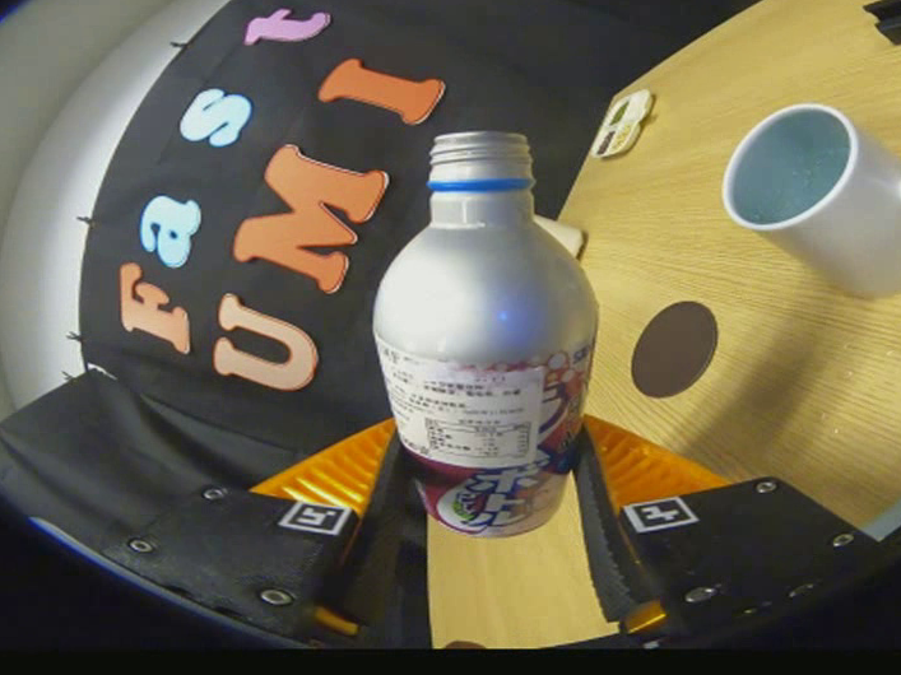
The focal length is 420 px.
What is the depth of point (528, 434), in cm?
9.9
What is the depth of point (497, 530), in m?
0.113
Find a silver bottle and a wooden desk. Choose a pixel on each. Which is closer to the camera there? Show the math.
Silver bottle: at (486, 322), depth ≈ 9.0 cm
Wooden desk: at (798, 386), depth ≈ 13.9 cm
Depths: 9.0 < 13.9
Closer: silver bottle
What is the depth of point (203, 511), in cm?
6.2
